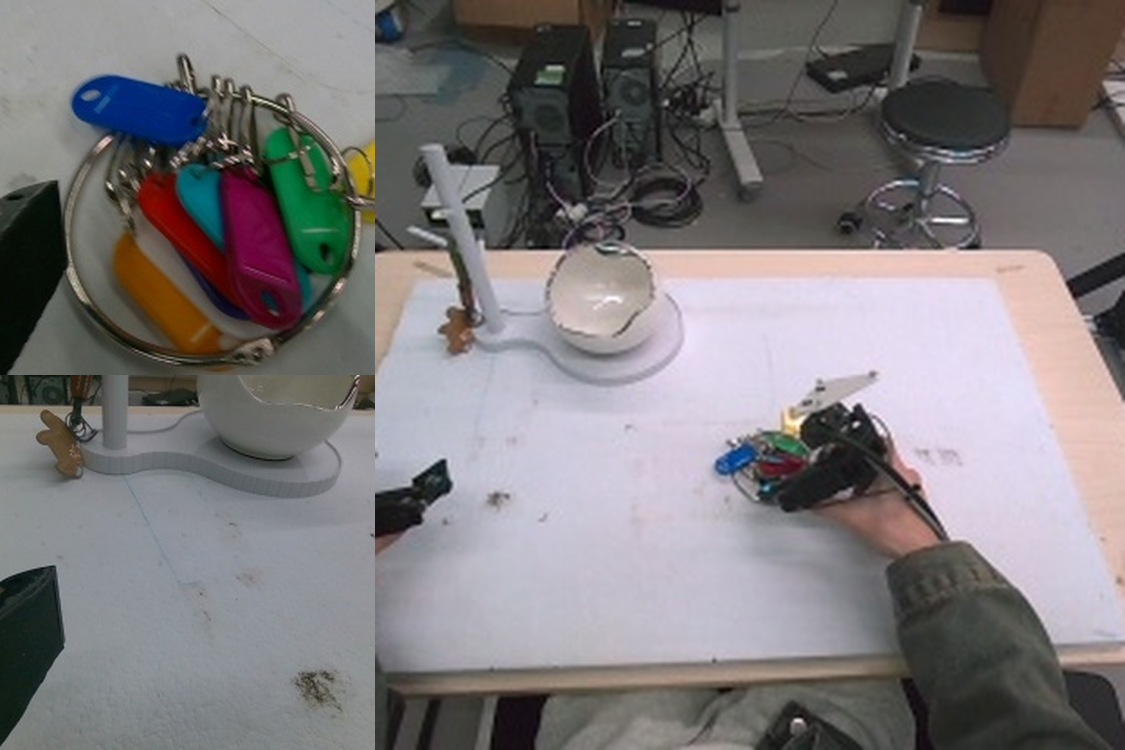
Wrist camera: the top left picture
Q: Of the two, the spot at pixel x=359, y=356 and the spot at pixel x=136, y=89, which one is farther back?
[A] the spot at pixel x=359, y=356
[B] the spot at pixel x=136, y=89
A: B
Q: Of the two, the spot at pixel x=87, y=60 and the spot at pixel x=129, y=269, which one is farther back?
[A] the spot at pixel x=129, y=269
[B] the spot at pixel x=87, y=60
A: B
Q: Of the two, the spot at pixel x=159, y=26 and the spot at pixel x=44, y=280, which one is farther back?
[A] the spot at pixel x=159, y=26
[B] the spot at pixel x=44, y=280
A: A
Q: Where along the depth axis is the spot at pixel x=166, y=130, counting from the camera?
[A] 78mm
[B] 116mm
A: B
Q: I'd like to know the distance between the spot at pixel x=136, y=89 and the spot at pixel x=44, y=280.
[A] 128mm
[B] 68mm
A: B
